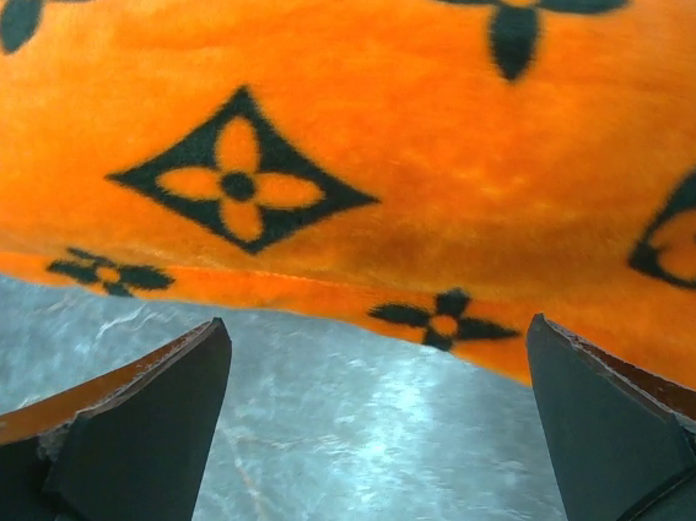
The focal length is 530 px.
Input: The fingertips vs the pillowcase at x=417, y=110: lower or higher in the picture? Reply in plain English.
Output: The fingertips are lower in the picture.
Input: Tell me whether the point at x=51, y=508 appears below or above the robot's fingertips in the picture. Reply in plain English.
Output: In the picture, the point at x=51, y=508 is below the robot's fingertips.
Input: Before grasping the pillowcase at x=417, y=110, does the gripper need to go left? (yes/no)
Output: No
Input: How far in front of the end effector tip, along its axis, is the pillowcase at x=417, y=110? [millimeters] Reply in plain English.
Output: The remaining forward travel before the fingers are even with the pillowcase at x=417, y=110 is 49 millimeters.
